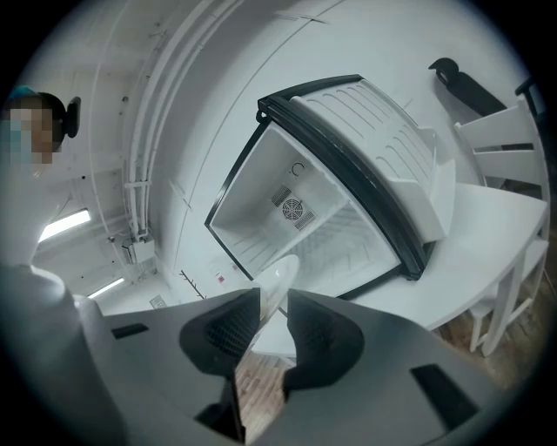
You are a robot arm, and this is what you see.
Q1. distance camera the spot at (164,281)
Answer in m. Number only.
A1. 3.282

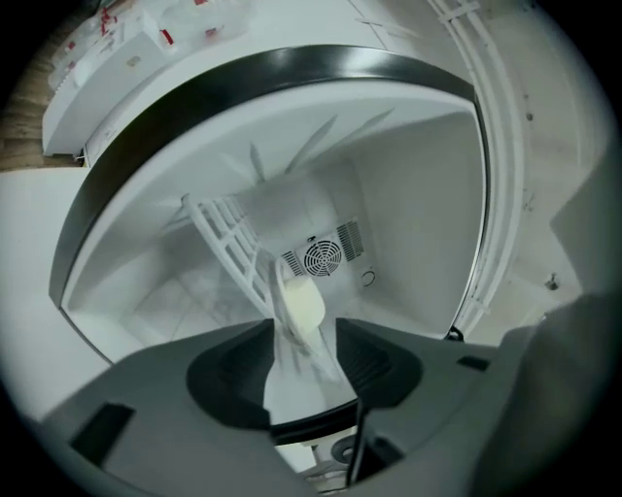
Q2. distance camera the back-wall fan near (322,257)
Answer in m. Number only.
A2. 0.295

